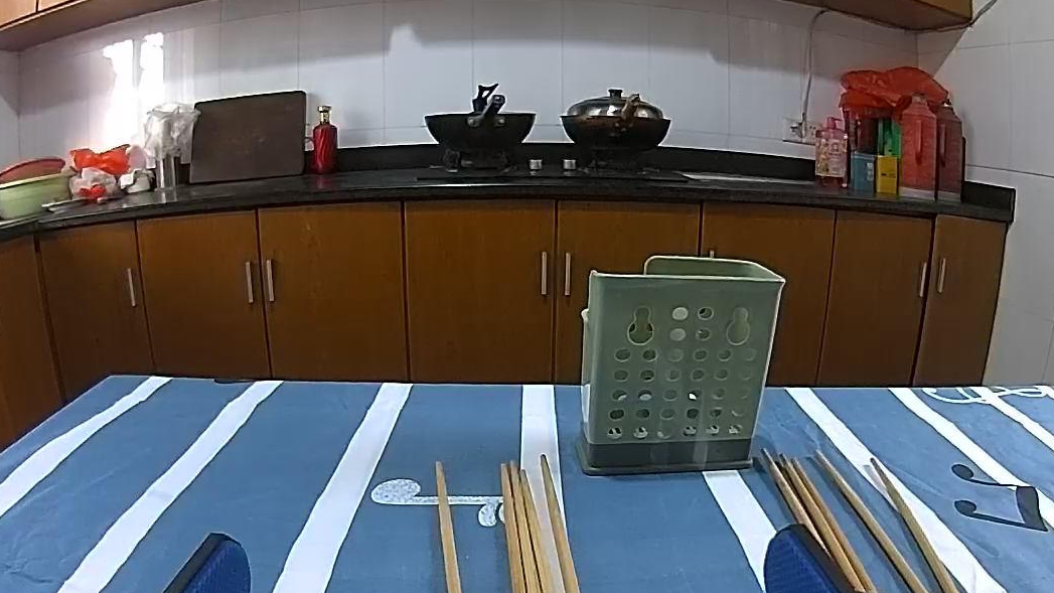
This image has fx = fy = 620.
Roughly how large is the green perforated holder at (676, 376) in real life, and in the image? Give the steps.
Actual size ~ 15.8 cm
Opposite edges: (679, 472), (685, 256)
Size in pixels = sqrt((685 - 679)**2 + (472 - 256)**2) = 216 px
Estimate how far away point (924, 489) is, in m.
0.385
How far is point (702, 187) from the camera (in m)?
1.489
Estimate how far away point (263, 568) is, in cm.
31.7
